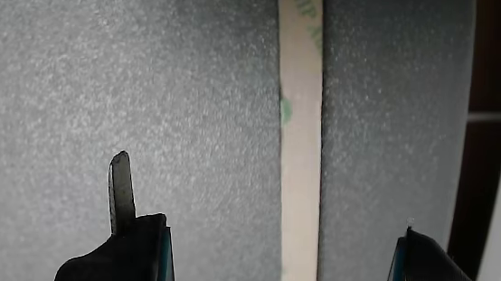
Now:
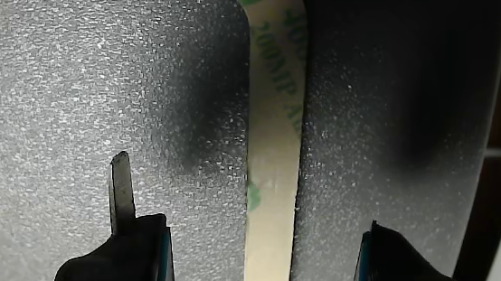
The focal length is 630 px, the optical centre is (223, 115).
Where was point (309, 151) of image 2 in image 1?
[329, 70]
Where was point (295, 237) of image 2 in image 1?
[322, 148]
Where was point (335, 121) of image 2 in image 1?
[347, 42]
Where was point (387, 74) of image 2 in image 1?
[385, 0]
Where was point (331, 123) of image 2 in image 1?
[344, 44]
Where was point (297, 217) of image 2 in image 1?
[322, 130]
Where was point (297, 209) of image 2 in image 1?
[322, 123]
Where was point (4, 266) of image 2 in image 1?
[61, 210]
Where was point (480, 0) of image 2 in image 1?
out of view
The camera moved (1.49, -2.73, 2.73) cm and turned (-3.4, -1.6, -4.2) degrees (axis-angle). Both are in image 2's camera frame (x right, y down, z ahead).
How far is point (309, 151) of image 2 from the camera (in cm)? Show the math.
Same point in image 1: (329, 70)
Lens distortion: small
With the camera's turn undone = (329, 70) rotated by (3.4, 1.6, 4.2) degrees = (352, 41)
Shift in y = 41 − 151 = -110 px
Pixels from centre = 41 − 115 = -74 px
Depth = (focal length × move down − pixels from centre × move ahead) / shift = (630 × (-2.73) − (-74) × 2.73) / (-110) = (-1719.9 − (-202.02)) / (-110) = -1517.88 / (-110) = 13.8 cm
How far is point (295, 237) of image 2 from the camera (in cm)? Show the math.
Same point in image 1: (322, 148)
Lens distortion: small
With the camera's turn undone = (322, 148) rotated by (3.4, 1.6, 4.2) degrees = (339, 119)
Shift in y = 119 − 237 = -118 px
Pixels from centre = 119 − 115 = 4 px
Depth = (focal length × move down − pixels from centre × move ahead) / shift = (630 × (-2.73) − 4 × 2.73) / (-118) = (-1719.9 − 10.92) / (-118) = -1730.82 / (-118) = 14.7 cm
